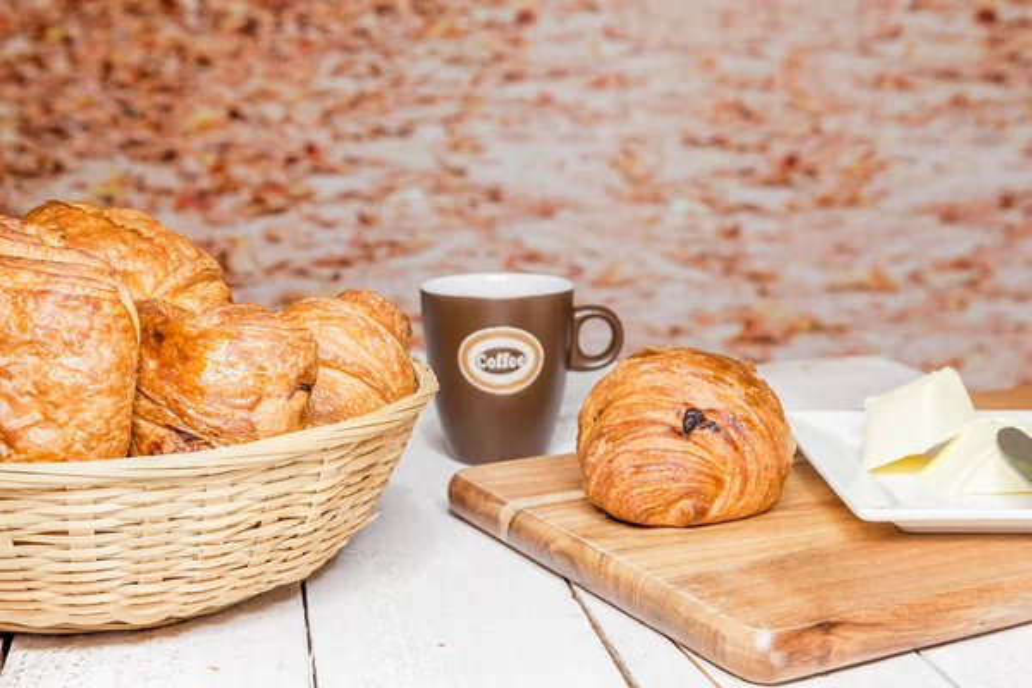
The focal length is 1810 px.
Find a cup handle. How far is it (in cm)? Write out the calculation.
Location: (609, 350)
Opposite edges: (589, 368), (601, 307)
Apparent span = √((601 − 589)² + (368 − 307)²) = 62 px
Physical span ≈ 3.4 cm
Distance from the camera = focal length × physical span / apparent span = 1810 × 3.4 / 62 = 99.3 cm
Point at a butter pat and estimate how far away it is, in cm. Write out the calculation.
Location: (915, 417)
Opposite edges: (864, 449), (965, 389)
Apparent span = √((965 − 864)² + (449 − 389)²) = 117 px
Physical span ≈ 5.6 cm
Distance from the camera = focal length × physical span / apparent span = 1810 × 5.6 / 117 = 86.6 cm
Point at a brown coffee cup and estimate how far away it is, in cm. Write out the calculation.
Location: (506, 358)
Opposite edges: (475, 463), (528, 274)
Apparent span = √((528 − 475)² + (463 − 274)²) = 196 px
Physical span ≈ 10.1 cm
Distance from the camera = focal length × physical span / apparent span = 1810 × 10.1 / 196 = 93.3 cm
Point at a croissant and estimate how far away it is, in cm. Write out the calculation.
Location: (683, 441)
Opposite edges: (578, 437), (793, 442)
Apparent span = √((793 − 578)² + (442 − 437)²) = 215 px
Physical span ≈ 9.6 cm
Distance from the camera = focal length × physical span / apparent span = 1810 × 9.6 / 215 = 80.8 cm
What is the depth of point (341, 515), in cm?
76.8
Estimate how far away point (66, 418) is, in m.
0.712
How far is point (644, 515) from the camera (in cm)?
80.2
